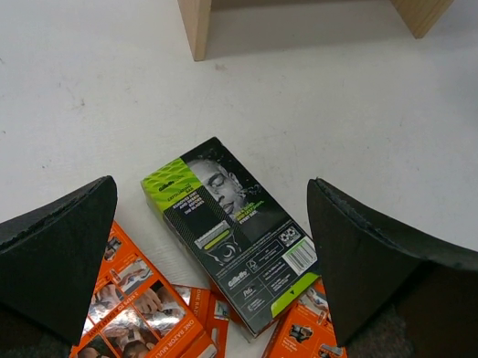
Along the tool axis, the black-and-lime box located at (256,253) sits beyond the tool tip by 0.05 m.
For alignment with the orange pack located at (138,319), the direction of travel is left.
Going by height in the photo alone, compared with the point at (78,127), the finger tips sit lower.
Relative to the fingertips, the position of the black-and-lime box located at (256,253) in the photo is lower.
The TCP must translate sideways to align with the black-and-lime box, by 0.03 m to the right.
